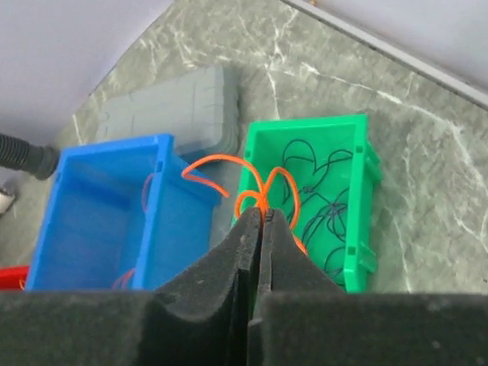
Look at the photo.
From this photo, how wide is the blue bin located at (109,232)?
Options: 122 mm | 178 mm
178 mm
